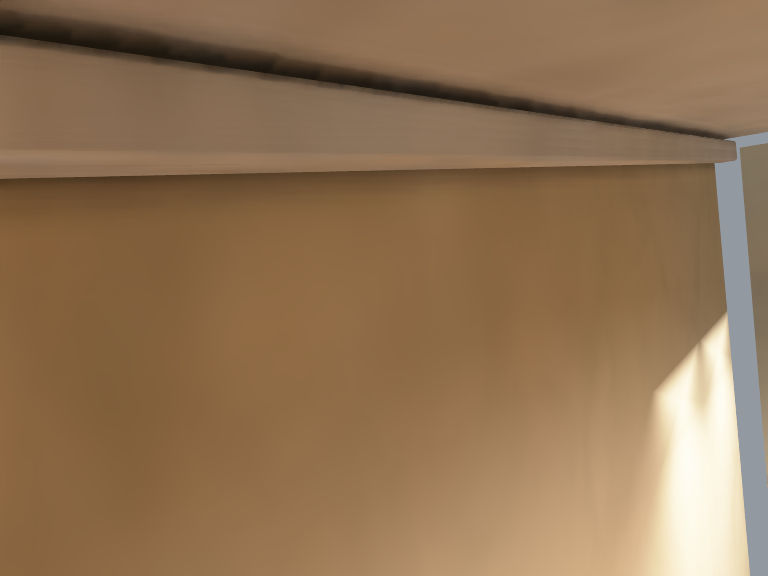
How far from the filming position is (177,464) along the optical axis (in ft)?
1.743

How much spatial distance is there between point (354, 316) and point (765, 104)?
48.83 inches

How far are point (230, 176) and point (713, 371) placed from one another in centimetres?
218.0

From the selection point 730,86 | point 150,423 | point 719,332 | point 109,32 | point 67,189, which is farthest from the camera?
point 719,332

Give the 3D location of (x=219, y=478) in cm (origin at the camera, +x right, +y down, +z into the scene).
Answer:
(-14.4, 16.7, 56.4)

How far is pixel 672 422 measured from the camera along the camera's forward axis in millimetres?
1801

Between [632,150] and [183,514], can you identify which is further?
[632,150]

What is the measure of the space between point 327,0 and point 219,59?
14.0 centimetres

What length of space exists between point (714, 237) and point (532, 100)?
1798 mm

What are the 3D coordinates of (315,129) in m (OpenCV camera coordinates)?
(-0.060, -0.140, 0.568)

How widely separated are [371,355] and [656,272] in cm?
126.2

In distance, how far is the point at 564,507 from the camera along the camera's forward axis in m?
1.166

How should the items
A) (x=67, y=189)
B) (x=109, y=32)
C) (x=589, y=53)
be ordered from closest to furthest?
(x=109, y=32)
(x=67, y=189)
(x=589, y=53)

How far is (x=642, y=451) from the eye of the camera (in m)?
1.562

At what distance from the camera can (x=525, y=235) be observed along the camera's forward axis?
3.585 ft

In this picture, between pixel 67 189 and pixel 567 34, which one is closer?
pixel 67 189

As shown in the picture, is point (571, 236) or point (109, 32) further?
point (571, 236)

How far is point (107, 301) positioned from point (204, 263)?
96mm

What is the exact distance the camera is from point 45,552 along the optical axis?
44.5 centimetres

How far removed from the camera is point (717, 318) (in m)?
2.396

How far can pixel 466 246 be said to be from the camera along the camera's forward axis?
931 millimetres

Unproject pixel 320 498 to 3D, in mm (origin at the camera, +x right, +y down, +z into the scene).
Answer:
(-65, 217, 664)

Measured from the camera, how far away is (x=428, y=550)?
81.4cm
